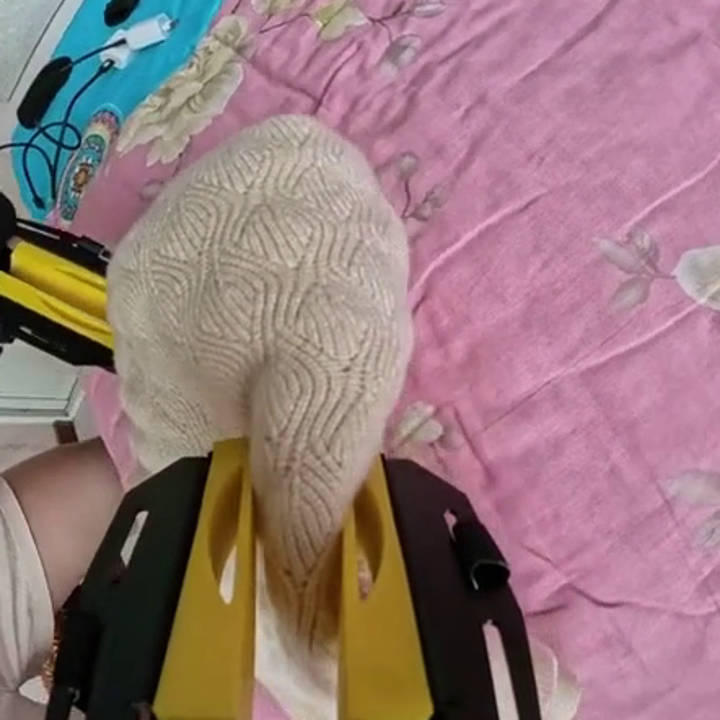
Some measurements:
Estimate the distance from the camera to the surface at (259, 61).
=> 0.374m
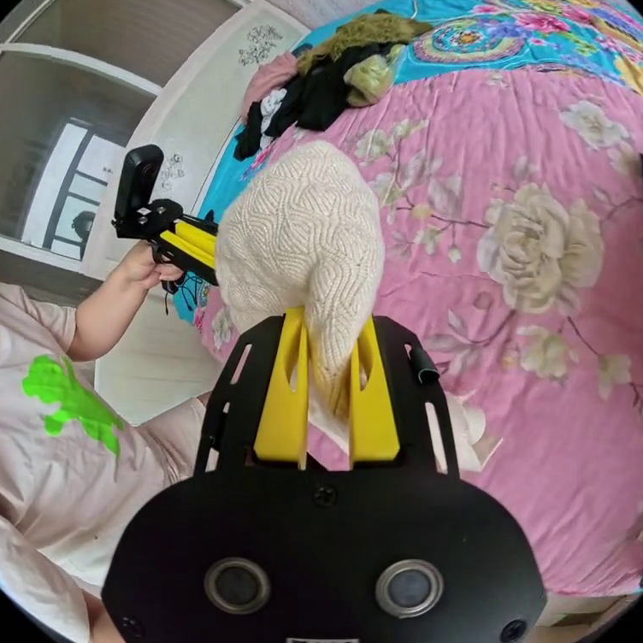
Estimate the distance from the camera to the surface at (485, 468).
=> 0.236m
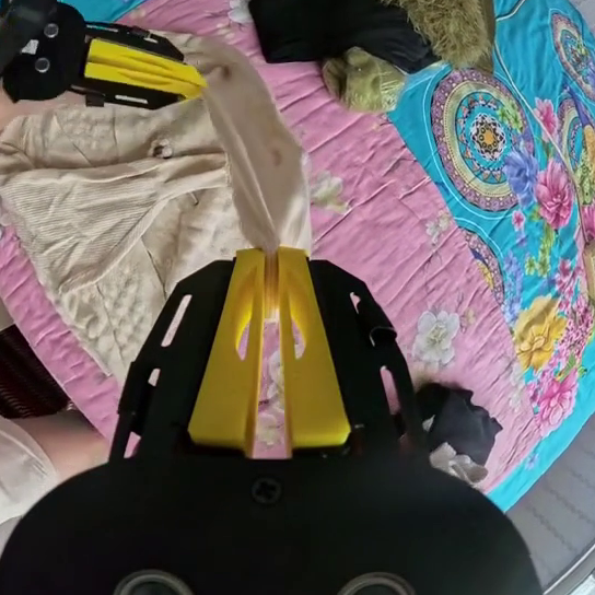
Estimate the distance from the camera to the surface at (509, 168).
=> 0.588m
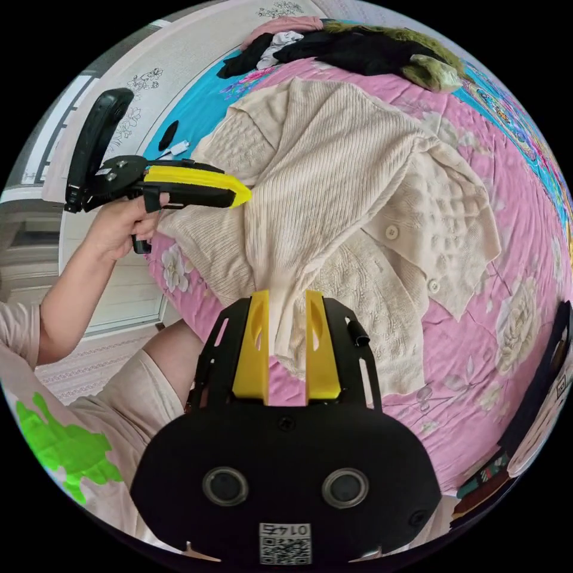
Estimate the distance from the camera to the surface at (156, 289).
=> 1.244m
